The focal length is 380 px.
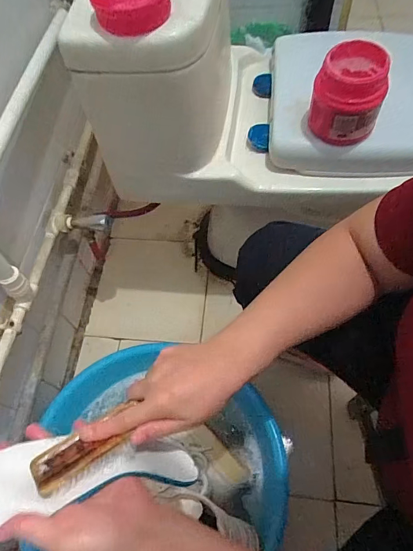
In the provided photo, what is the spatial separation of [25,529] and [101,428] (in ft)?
0.303

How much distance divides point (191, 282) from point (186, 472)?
0.647 meters

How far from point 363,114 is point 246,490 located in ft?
2.152

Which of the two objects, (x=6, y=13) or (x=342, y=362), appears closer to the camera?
(x=342, y=362)

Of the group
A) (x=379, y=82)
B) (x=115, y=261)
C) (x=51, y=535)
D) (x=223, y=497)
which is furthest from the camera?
(x=115, y=261)

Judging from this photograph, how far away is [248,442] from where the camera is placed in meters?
0.728

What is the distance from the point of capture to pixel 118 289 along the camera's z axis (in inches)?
39.66

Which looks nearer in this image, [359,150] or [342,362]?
[342,362]

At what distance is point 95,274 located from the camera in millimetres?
1100

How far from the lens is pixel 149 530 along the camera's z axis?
0.302 meters

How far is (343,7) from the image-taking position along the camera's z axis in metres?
1.059

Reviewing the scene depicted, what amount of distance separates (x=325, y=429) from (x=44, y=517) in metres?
0.650

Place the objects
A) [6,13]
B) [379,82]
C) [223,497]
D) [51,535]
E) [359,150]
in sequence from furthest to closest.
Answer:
1. [6,13]
2. [223,497]
3. [359,150]
4. [379,82]
5. [51,535]

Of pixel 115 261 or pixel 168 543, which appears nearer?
pixel 168 543

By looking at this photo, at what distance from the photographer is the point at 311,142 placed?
1.962 ft

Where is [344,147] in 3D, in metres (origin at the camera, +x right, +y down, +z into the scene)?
(0.217, -0.201, 0.588)

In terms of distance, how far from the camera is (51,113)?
2.564 feet

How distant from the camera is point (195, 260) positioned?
40.98 inches

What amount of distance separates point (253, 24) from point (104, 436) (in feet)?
3.977

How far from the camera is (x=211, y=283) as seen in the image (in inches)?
39.48

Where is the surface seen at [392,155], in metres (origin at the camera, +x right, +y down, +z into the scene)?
(0.291, -0.188, 0.588)

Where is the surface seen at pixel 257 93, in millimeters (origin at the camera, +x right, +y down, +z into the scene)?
(101, -358, 737)

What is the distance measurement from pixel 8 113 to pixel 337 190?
541 millimetres
